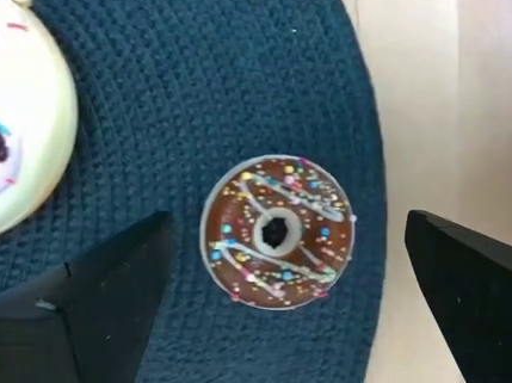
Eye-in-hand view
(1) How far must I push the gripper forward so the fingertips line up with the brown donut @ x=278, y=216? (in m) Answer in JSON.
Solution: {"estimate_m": 0.010}
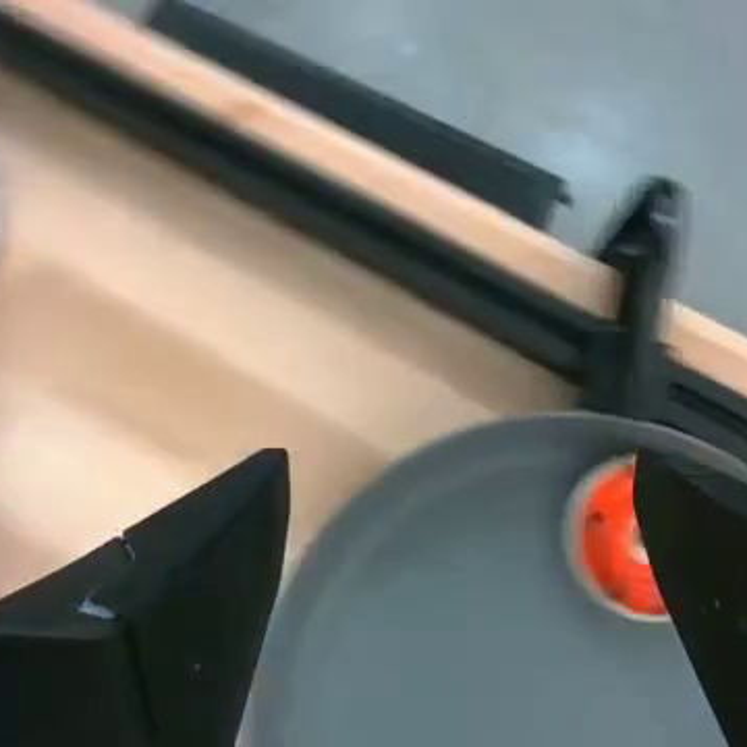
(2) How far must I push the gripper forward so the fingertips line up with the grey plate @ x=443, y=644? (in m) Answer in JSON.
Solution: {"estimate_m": 0.077}
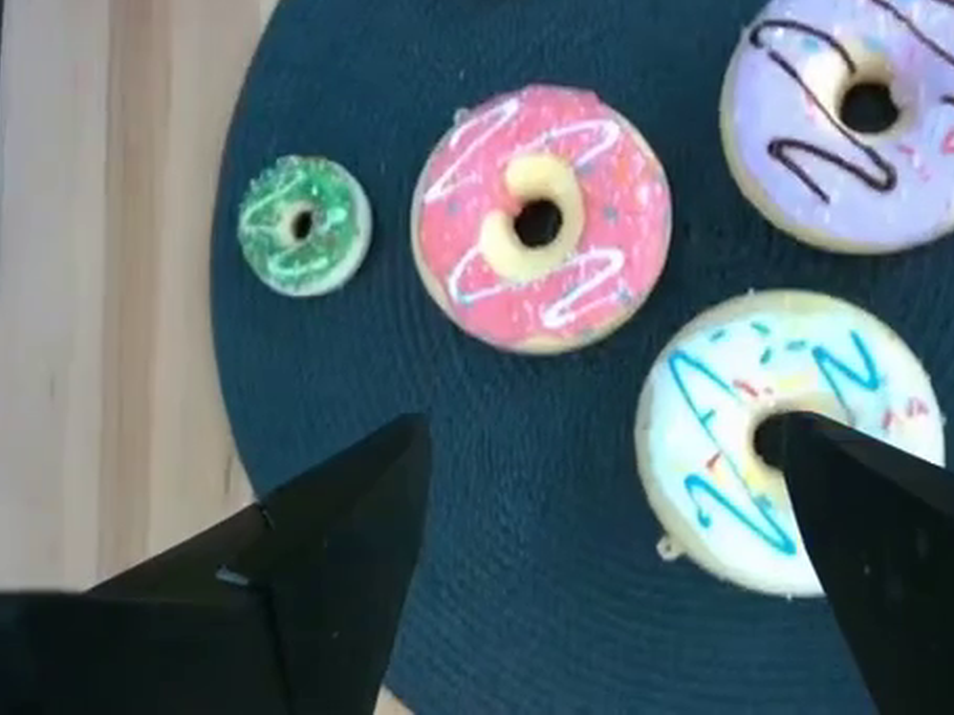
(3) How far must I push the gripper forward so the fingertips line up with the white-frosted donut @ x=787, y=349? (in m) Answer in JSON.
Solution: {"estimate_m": 0.069}
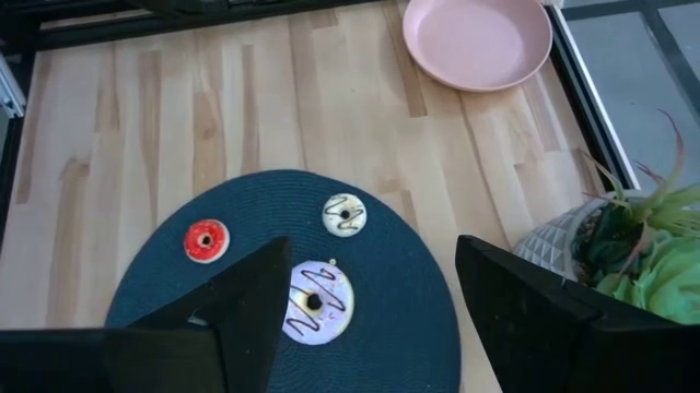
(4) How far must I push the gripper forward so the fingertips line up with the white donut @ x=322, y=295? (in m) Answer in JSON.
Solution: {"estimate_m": 0.210}
